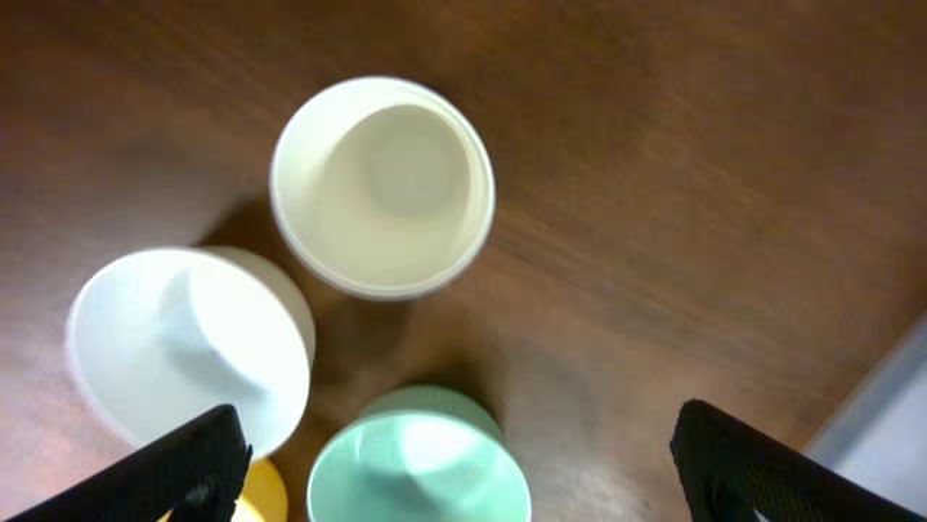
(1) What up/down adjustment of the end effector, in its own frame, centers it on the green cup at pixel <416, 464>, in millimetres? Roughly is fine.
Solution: 173 down
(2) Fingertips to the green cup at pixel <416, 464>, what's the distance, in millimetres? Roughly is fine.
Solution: 224
